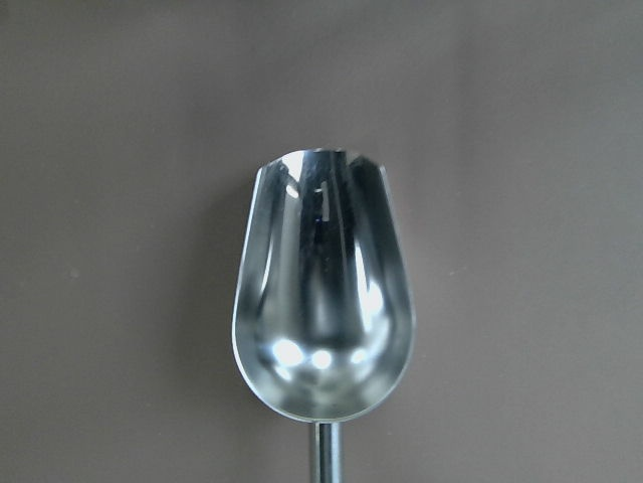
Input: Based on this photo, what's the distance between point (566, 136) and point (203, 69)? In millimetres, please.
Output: Looks like 243 millimetres.
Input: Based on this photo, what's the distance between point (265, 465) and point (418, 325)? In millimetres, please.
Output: Looks like 146 millimetres.
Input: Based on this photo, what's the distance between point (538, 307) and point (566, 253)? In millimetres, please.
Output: Looks like 40 millimetres.
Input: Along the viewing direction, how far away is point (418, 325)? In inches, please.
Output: 12.3 inches, roughly.
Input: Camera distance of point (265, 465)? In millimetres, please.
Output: It's 326 millimetres away.
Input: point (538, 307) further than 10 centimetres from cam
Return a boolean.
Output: true
